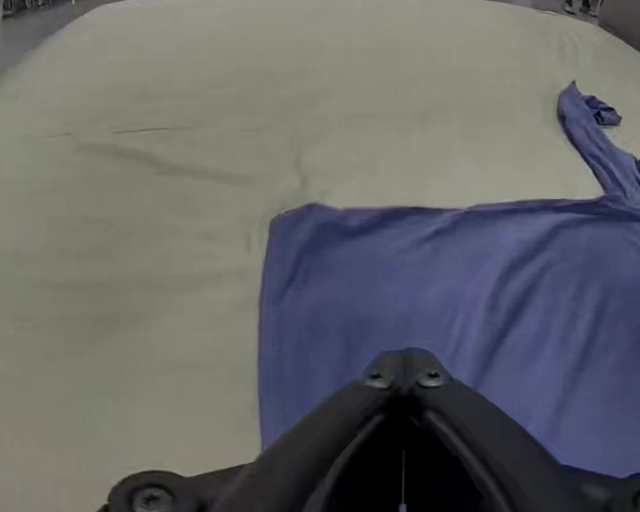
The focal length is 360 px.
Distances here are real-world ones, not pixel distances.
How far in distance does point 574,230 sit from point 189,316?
378mm

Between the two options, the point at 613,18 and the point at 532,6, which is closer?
the point at 613,18

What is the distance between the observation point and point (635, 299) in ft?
0.859

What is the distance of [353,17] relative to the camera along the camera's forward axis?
2.273 ft

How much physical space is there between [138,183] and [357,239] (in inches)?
9.73

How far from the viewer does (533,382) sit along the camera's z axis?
23.5 cm

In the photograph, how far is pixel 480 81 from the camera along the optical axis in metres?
0.523

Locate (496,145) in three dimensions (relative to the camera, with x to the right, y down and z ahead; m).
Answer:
(0.227, -0.141, 0.413)

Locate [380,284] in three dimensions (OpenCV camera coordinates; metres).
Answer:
(0.049, 0.023, 0.292)

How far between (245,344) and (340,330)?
73mm

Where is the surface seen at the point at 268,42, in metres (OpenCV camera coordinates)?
(-0.112, -0.385, 0.591)

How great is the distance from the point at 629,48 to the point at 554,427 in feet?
4.381

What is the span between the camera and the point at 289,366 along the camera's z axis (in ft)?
0.843

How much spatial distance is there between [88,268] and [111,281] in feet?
0.108

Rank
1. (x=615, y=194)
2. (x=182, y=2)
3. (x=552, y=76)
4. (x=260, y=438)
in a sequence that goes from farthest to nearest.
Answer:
(x=182, y=2)
(x=552, y=76)
(x=615, y=194)
(x=260, y=438)

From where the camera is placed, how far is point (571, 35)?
0.762 metres

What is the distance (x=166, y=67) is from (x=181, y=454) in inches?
22.38

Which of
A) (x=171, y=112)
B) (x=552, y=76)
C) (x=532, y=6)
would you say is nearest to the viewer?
(x=171, y=112)

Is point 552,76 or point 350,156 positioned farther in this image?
point 552,76

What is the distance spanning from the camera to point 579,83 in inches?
21.61

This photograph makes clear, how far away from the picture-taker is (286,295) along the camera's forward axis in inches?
11.43

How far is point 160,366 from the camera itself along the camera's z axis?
258 mm

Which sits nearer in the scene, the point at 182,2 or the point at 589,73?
the point at 589,73
